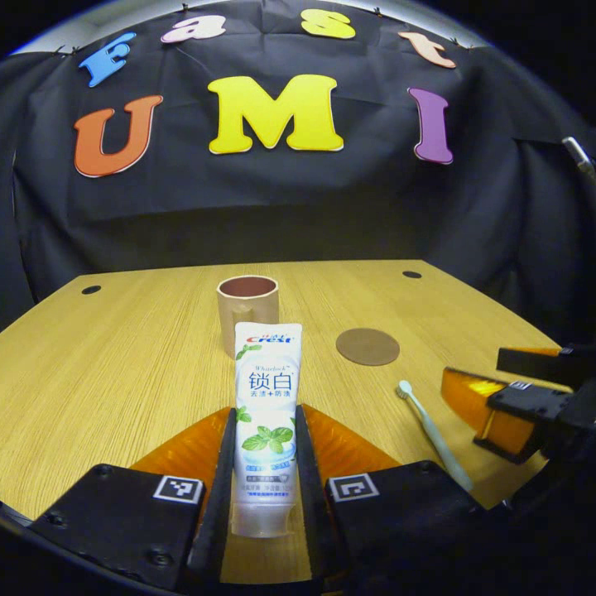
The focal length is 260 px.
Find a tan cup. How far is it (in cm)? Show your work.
Pixel: (247, 308)
Edges: (220, 318), (278, 310)
Apparent size = sqrt((278 - 220)^2 + (318 - 310)^2) = 59 px
Physical size: about 6.8 cm
Distance from the camera = focal length * physical size / apparent size = 260 * 6.8 / 59 = 30.0 cm
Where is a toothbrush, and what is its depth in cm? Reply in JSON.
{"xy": [434, 432], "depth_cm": 18.0}
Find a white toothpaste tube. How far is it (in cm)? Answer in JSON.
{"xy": [266, 414], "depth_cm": 12.2}
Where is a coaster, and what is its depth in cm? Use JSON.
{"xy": [367, 346], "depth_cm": 32.6}
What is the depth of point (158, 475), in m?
0.07
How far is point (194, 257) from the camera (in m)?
0.67
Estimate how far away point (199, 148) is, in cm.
54.0
